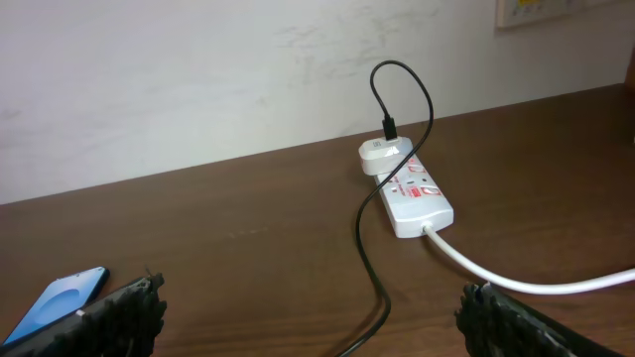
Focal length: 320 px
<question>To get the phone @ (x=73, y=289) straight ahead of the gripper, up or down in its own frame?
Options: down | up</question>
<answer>down</answer>
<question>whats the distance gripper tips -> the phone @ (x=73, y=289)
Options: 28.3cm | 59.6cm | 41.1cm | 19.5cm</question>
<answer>41.1cm</answer>
